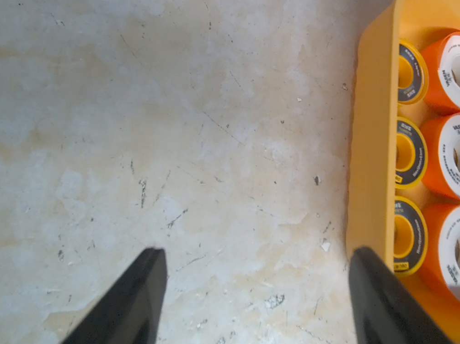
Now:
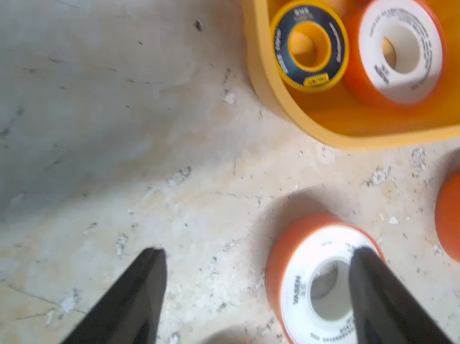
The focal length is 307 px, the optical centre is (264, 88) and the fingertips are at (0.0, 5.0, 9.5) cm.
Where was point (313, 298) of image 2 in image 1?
out of view
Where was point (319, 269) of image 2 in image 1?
out of view
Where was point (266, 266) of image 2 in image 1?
out of view
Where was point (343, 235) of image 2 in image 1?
out of view
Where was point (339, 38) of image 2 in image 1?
[421, 234]
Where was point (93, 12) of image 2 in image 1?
[251, 150]
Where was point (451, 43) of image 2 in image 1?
out of view
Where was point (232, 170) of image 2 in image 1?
[313, 310]
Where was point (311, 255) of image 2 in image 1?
out of view
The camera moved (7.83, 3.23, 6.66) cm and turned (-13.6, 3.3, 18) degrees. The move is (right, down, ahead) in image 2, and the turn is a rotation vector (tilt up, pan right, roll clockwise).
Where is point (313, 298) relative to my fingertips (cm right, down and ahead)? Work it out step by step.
In image 1: out of view, so can't triangulate
Depth by eye ≈ 18.2 cm
Right of the camera ≈ 3.0 cm
Down from the camera ≈ 11.7 cm
From the fingertips = (right, down, depth) - fingertips = (3.0, 11.7, 18.2) - (0.0, 5.0, 9.5) = (3.0, 6.7, 8.7) cm
Between the fingers? no
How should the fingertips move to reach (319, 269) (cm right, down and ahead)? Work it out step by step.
In image 1: out of view, so can't triangulate
Depth by eye ≈ 17.5 cm
Right of the camera ≈ 3.2 cm
Down from the camera ≈ 9.7 cm
From the fingertips = (right, down, depth) - fingertips = (3.2, 9.7, 17.5) - (0.0, 5.0, 9.5) = (3.2, 4.7, 8.0) cm
Between the fingers? no
